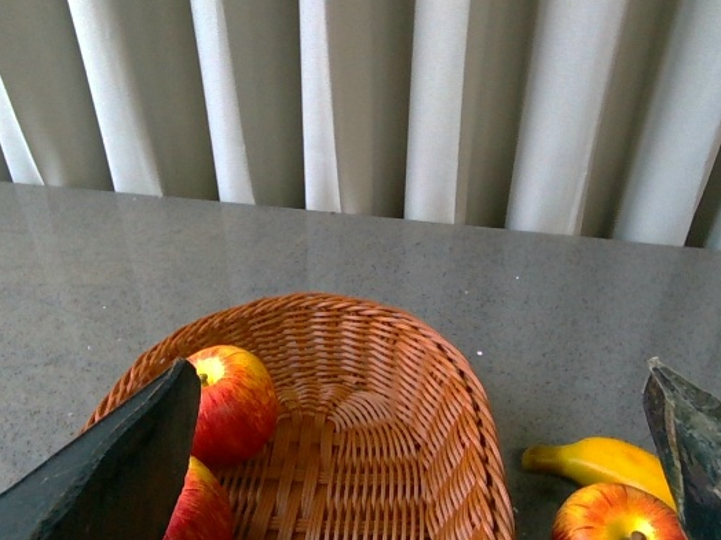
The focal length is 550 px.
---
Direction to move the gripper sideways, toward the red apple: left.
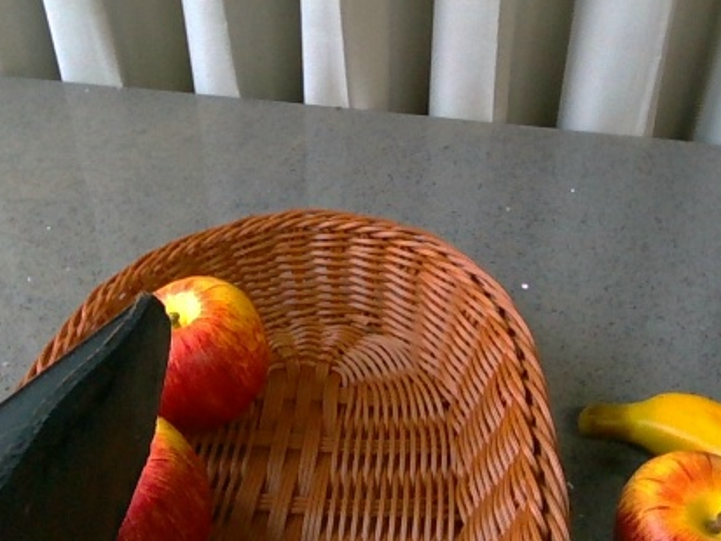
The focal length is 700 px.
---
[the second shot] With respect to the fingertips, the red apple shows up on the left side of the frame.
